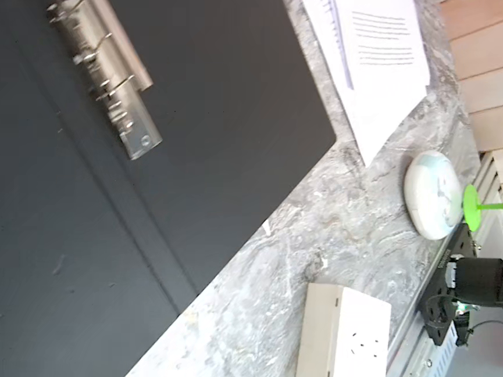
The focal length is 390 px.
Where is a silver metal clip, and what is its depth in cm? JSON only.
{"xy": [81, 15], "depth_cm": 23.4}
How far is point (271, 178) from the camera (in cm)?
35.0
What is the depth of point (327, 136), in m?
0.410
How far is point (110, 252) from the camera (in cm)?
25.0
